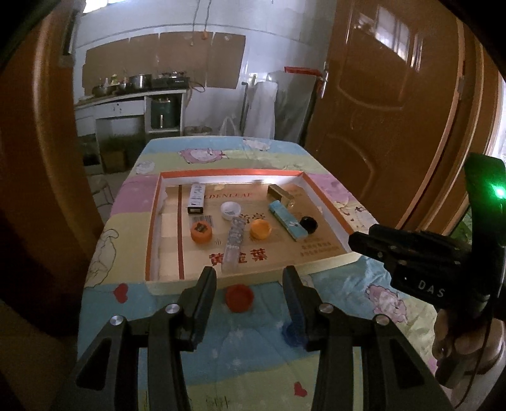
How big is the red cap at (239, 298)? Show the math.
Physical size ≈ 3.3 cm
Endpoints: (224, 298), (254, 298)
Size in pixels = 254 - 224 = 30 px
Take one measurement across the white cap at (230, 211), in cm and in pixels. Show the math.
Physical size ≈ 3.2 cm
Endpoints: (220, 211), (241, 211)
Size in pixels = 241 - 220 = 21 px
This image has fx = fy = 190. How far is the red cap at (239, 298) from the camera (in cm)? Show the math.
Distance = focal length * physical size / size in pixels = 190 * 3.3 / 30 = 20.9 cm
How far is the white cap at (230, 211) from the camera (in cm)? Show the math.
Distance = focal length * physical size / size in pixels = 190 * 3.2 / 21 = 29.0 cm
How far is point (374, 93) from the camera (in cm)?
55.3
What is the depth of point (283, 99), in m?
1.603
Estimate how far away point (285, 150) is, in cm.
61.0
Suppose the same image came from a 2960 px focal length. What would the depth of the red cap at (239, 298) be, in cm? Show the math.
Distance = focal length * physical size / size in pixels = 2960 * 3.3 / 30 = 325.6 cm
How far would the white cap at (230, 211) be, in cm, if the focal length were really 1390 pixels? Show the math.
Distance = focal length * physical size / size in pixels = 1390 * 3.2 / 21 = 211.8 cm
